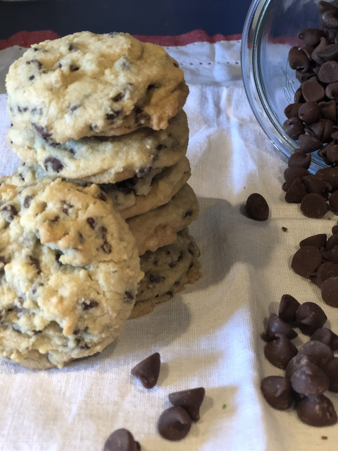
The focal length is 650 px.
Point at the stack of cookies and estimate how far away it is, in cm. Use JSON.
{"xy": [112, 142], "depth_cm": 21.4}
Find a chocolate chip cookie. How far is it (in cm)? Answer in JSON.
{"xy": [104, 152], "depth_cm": 21.2}
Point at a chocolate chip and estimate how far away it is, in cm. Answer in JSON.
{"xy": [309, 380], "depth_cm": 21.3}
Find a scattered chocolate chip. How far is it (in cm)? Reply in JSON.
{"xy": [148, 371], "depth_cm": 22.3}
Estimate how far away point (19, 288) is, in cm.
21.1
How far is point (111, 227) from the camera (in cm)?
21.2
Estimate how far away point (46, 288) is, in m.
0.208
